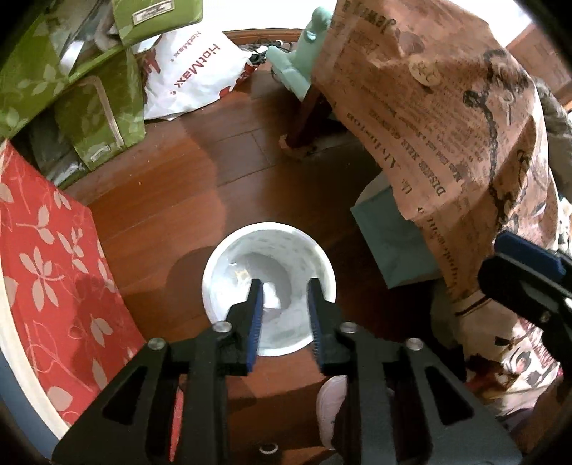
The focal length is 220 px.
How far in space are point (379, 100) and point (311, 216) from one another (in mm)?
333

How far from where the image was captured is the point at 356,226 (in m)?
0.556

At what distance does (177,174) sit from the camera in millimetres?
465

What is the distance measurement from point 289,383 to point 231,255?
1.086 feet

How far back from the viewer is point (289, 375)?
1.384ft

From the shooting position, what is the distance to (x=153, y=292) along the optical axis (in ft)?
1.289

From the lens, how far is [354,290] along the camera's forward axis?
0.513 m

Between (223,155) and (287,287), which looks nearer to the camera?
(287,287)

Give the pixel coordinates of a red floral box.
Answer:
(47, 272)

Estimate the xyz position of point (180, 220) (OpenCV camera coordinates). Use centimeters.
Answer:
(-23.4, -2.2, 44.5)

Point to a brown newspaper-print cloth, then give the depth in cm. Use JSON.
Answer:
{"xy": [446, 117], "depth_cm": 16.8}

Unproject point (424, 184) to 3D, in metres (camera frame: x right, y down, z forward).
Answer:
(0.137, -0.046, 0.183)

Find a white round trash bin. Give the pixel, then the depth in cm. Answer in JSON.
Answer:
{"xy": [321, 264], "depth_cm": 31.6}

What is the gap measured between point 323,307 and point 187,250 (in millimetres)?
413

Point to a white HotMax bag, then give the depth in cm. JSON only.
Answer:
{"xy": [192, 71], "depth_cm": 40.5}

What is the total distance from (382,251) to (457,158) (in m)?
0.385

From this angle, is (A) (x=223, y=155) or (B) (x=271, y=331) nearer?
(B) (x=271, y=331)

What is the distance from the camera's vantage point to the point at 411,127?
21.4 cm

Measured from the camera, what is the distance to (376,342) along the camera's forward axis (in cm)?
6.6

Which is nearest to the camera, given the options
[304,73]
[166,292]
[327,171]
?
[166,292]

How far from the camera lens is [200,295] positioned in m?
0.419
